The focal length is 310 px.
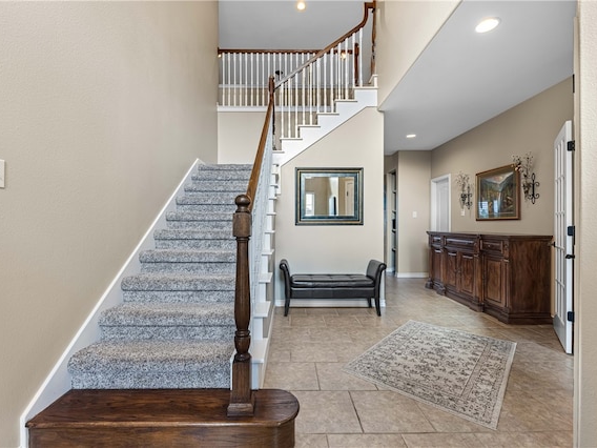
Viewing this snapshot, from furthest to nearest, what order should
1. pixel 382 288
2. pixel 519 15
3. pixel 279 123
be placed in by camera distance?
pixel 279 123
pixel 382 288
pixel 519 15

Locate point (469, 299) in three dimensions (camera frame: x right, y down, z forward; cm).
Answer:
(237, 104, 436)

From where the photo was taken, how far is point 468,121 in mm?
4935

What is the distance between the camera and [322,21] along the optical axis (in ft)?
17.9

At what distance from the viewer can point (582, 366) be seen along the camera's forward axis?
3.80 feet

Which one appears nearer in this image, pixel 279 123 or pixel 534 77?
pixel 534 77

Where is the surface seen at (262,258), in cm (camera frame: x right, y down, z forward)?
(-30, 28, 258)

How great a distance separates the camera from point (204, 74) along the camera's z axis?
4.44 metres

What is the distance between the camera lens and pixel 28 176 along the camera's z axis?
1.51 meters

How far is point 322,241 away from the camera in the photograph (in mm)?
4591

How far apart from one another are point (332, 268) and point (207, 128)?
2.78 meters

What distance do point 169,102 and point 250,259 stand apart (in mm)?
2072

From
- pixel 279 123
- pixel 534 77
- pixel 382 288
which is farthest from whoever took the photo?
pixel 279 123

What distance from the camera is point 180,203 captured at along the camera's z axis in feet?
11.2

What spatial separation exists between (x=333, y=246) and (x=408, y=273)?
9.33 feet

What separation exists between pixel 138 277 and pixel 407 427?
82.3 inches

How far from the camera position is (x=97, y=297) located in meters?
2.08

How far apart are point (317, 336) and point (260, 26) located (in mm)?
5291

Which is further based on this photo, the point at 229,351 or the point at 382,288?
the point at 382,288

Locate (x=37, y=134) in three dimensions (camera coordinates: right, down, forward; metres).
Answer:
(-1.30, -0.45, 1.56)

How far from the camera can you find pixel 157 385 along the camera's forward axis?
179cm

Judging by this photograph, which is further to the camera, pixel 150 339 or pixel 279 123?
pixel 279 123

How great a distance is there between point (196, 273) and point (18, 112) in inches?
60.8
